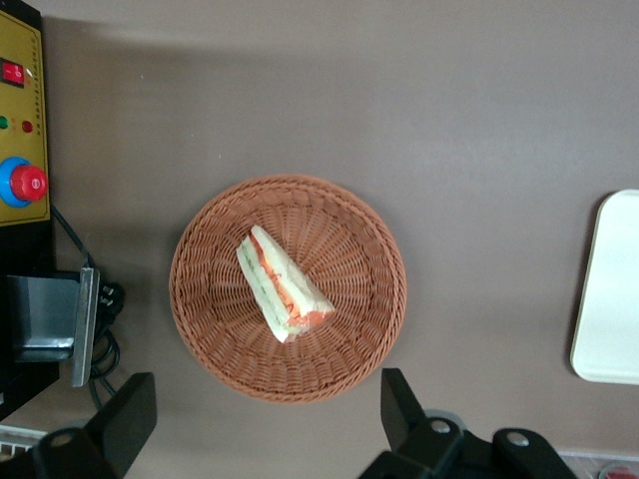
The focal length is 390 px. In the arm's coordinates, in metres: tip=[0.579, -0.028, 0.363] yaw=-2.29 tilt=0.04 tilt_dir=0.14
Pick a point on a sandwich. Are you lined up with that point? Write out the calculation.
Sandwich: at (294, 306)
Going straight down, the gripper lands at: (319, 246)
Offset right in the picture ≈ -0.025 m
Offset up in the picture ≈ -0.049 m
Picture right, in the arm's axes = (cos(yaw), sin(yaw)) = (cos(-2.29), sin(-2.29)) = (-0.659, -0.752)
Picture up, in the arm's axes = (-sin(yaw), cos(yaw)) = (0.752, -0.659)
Move = offset right * picture right + offset up * picture up = -0.025 * (-0.659, -0.752) + (-0.049) * (0.752, -0.659) = (-0.020, 0.051) m
Target = tip + move = (0.579, -0.028) + (-0.020, 0.051) = (0.559, 0.023) m
Length of the move = sqrt((-0.020)^2 + 0.051^2) = 0.055 m
Lined up (within 0.02 m)? 0.055 >= 0.02, so no
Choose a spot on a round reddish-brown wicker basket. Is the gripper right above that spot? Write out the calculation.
Round reddish-brown wicker basket: at (331, 234)
Going straight down, the gripper lands at: (319, 246)
Offset right in the picture ≈ 0.016 m
Offset up in the picture ≈ 0.017 m
Picture right, in the arm's axes = (cos(yaw), sin(yaw)) = (cos(-2.29), sin(-2.29)) = (-0.659, -0.752)
Picture up, in the arm's axes = (-sin(yaw), cos(yaw)) = (0.752, -0.659)
Move = offset right * picture right + offset up * picture up = 0.016 * (-0.659, -0.752) + 0.017 * (0.752, -0.659) = (0.002, -0.023) m
Target = tip + move = (0.579, -0.028) + (0.002, -0.023) = (0.581, -0.051) m
Length of the move = sqrt(0.002^2 + (-0.023)^2) = 0.023 m
Lined up (within 0.02 m)? 0.023 >= 0.02, so no
